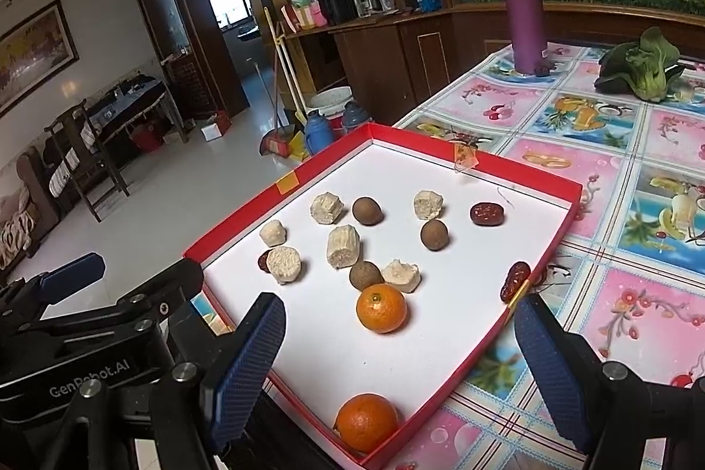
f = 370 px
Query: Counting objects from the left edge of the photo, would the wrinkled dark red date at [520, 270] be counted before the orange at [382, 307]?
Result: No
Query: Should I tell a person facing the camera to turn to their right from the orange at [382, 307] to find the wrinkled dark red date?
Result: No
